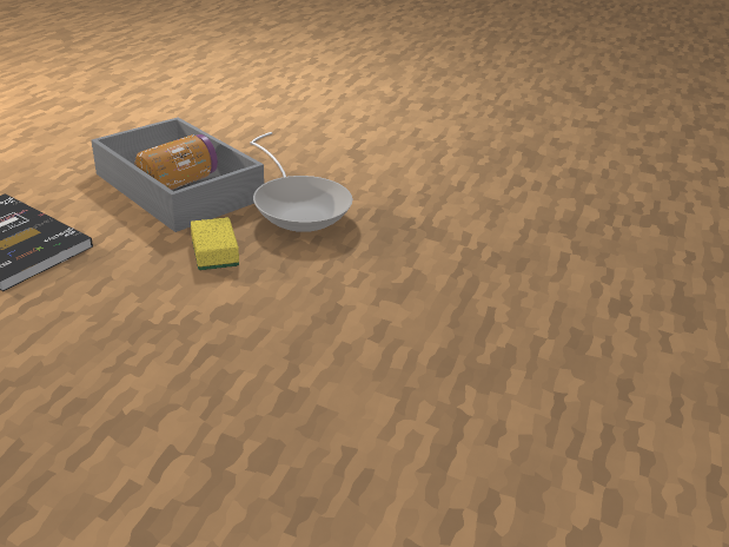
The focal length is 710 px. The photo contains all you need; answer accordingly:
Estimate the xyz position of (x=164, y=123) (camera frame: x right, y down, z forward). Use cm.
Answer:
(-42.2, -31.6, 146.0)

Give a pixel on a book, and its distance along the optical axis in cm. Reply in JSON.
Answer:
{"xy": [4, 241], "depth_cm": 114.3}

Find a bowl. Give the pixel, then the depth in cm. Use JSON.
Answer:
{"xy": [303, 202], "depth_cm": 134.3}

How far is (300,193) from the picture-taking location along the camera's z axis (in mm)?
1348

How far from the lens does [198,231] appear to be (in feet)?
3.853

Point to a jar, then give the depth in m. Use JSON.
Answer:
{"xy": [179, 160], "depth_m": 1.306}

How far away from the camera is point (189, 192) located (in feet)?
4.006

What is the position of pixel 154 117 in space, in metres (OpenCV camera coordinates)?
(-0.508, -0.378, 1.676)

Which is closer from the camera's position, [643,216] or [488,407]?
[488,407]

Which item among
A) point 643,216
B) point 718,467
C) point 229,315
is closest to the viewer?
point 718,467

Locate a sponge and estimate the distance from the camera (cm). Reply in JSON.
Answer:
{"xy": [214, 243], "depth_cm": 114.7}

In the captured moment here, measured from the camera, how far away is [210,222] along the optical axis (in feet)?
3.947

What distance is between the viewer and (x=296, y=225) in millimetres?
1213

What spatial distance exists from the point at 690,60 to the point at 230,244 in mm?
1831

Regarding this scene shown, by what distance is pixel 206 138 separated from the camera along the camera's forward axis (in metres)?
1.357

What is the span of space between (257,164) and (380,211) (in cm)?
25.1

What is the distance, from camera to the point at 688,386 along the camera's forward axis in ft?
3.246

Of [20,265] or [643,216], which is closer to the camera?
[20,265]

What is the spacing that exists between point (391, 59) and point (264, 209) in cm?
106.4

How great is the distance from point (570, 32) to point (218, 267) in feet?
6.208

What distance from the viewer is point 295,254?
1.204 metres
